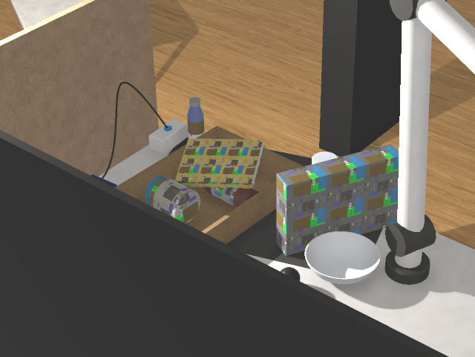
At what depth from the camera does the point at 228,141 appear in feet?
8.702

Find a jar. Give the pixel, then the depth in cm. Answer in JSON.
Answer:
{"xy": [173, 198], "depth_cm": 253.4}

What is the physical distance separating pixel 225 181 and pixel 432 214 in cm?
156.8

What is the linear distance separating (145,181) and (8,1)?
10.455 ft

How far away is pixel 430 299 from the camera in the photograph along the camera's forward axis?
7.676 feet

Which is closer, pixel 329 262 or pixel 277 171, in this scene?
pixel 329 262

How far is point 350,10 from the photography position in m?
3.867

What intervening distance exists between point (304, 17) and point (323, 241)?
3.016m

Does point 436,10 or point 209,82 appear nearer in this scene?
point 436,10

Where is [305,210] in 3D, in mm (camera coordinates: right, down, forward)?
(159, 75, 2419)

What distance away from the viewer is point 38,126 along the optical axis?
2683mm

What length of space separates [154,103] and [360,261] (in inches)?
35.18

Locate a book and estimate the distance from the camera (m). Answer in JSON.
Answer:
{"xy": [220, 163], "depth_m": 2.613}

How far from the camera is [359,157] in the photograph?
8.019ft

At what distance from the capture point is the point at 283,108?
4.580 meters

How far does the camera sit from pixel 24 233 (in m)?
2.318

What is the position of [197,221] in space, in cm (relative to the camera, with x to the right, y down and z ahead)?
(-9.9, 10.7, 258.7)

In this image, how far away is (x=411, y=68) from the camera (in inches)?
83.31

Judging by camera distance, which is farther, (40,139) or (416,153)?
(40,139)
